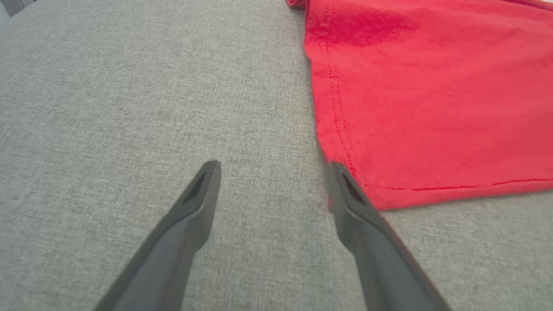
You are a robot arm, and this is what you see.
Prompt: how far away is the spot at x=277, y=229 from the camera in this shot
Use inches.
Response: 4.8 inches

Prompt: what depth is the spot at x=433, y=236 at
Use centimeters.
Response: 12.7 centimeters

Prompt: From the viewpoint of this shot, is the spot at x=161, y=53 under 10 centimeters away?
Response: no

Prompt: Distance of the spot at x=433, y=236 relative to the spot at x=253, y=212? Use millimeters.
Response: 86 millimeters

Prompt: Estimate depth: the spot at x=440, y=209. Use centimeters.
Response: 13.4 centimeters

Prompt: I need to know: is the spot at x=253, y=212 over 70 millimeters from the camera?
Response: yes

